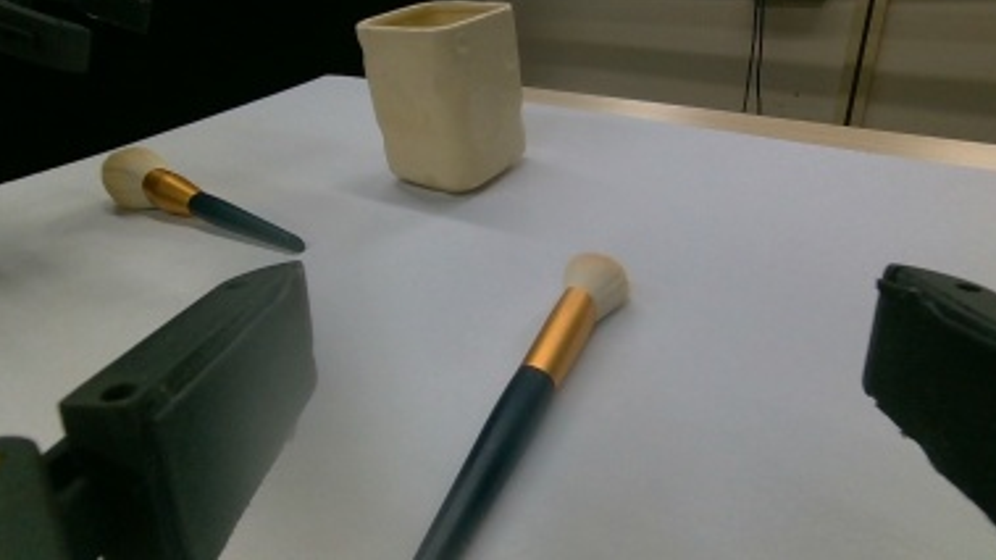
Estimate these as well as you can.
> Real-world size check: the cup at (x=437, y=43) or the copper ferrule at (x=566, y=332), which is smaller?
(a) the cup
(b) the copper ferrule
(b)
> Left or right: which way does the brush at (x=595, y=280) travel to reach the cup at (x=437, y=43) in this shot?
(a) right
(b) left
(b)
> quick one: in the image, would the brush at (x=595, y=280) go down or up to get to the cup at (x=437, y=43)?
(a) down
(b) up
(b)
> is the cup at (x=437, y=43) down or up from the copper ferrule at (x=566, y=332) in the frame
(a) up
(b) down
(a)
